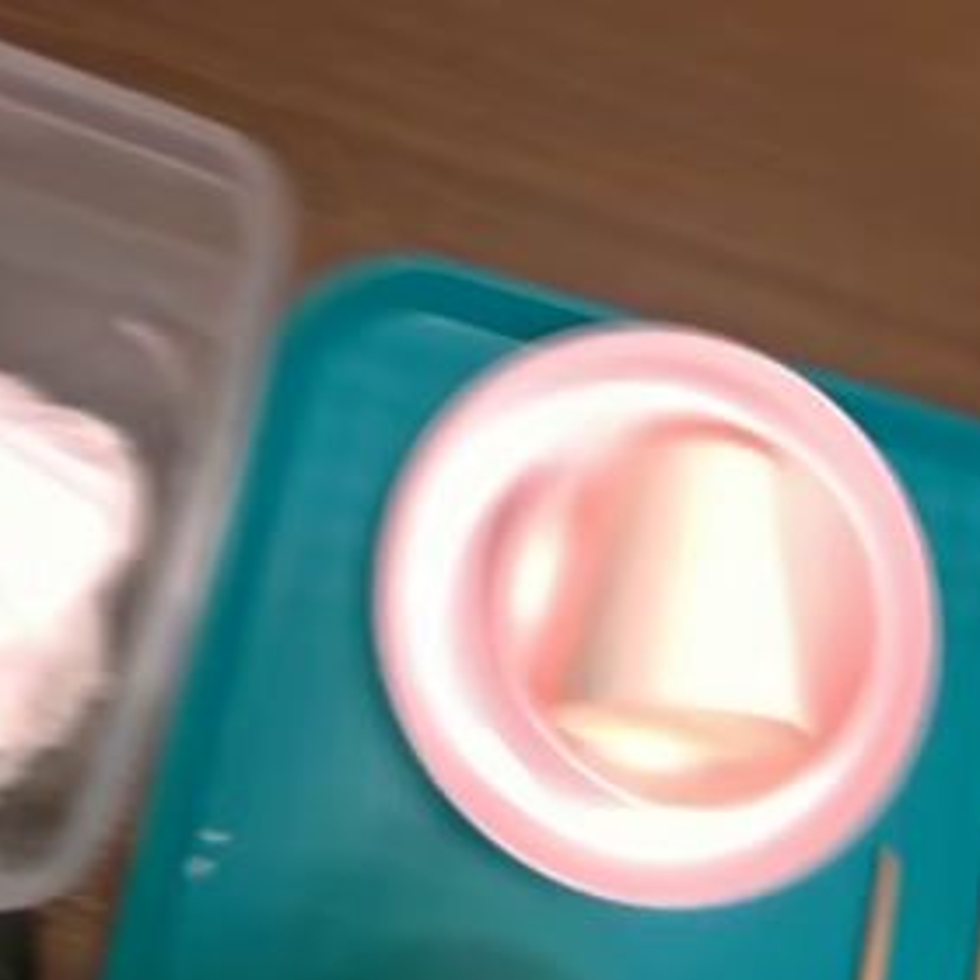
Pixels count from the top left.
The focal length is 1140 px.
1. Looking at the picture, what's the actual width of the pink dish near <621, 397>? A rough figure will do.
19 centimeters
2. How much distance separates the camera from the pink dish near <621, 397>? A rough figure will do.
38 centimeters
